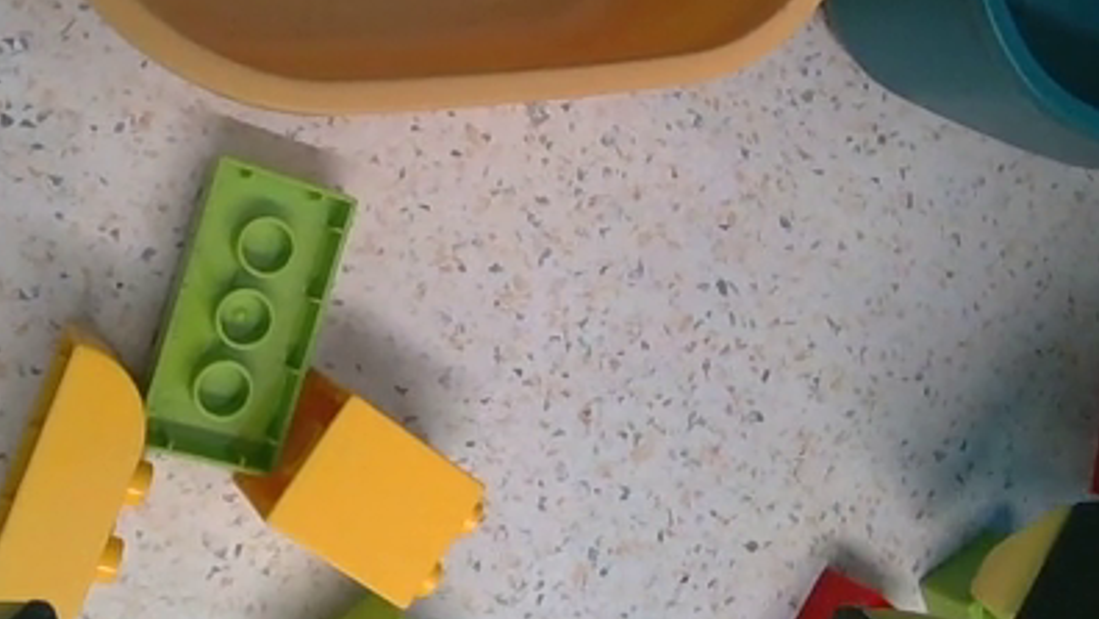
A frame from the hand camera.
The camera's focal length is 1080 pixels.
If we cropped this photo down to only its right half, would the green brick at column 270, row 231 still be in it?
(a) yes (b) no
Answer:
(b) no
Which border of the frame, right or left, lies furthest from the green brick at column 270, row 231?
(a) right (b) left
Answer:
(a) right
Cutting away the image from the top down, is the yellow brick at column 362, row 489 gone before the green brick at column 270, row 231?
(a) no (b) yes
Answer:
(a) no
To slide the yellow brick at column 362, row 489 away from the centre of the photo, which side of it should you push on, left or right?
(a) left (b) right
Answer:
(b) right
